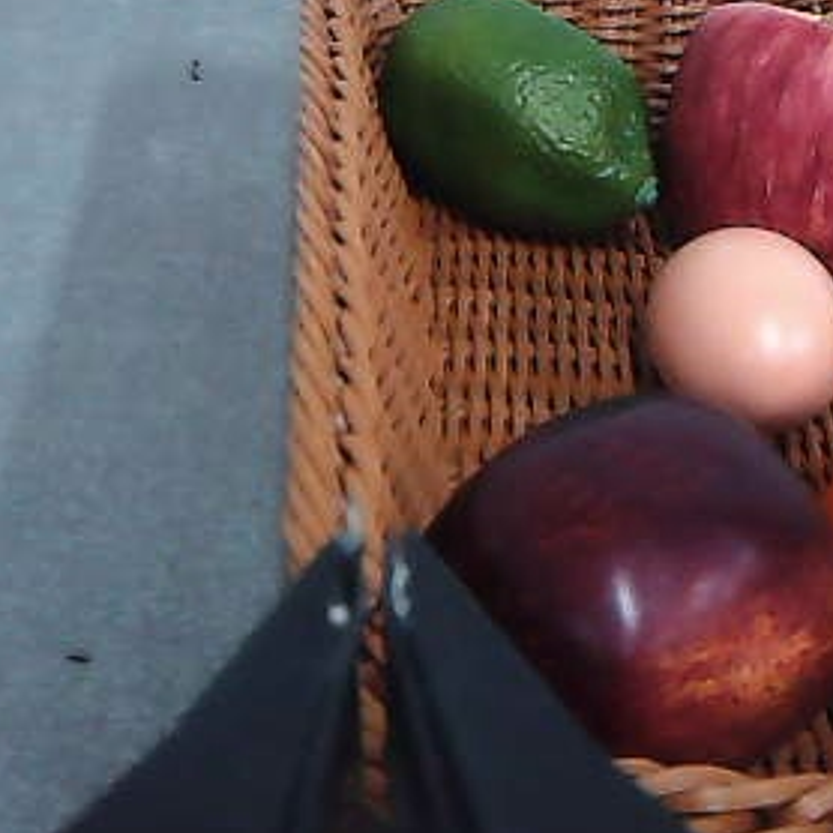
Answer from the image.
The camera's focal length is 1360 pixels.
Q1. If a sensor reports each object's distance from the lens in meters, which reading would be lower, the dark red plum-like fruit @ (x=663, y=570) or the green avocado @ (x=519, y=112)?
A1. the dark red plum-like fruit

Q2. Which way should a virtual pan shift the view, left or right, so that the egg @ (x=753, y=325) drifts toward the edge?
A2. left

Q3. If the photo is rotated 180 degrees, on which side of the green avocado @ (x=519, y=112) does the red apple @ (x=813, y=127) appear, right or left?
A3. left

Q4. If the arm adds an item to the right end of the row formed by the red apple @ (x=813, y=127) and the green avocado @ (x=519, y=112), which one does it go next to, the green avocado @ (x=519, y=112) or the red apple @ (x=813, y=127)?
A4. the red apple

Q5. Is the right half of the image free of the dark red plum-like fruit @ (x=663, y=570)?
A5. no

